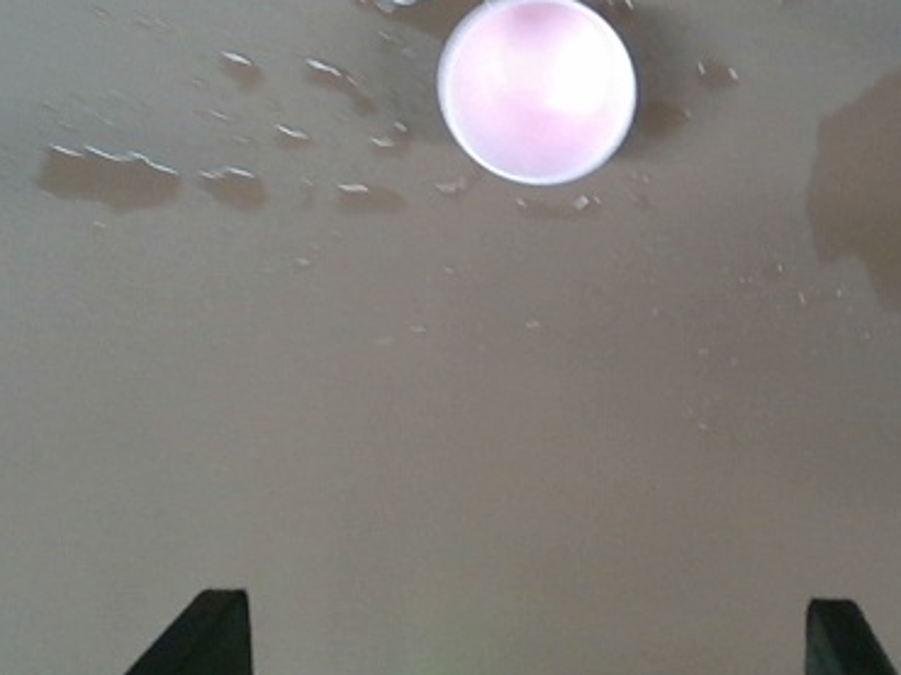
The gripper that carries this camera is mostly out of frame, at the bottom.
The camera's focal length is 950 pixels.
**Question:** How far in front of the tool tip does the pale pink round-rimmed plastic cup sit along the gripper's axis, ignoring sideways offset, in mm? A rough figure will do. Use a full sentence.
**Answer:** The gripper's remaining advance to be level with the pale pink round-rimmed plastic cup is 277 mm.

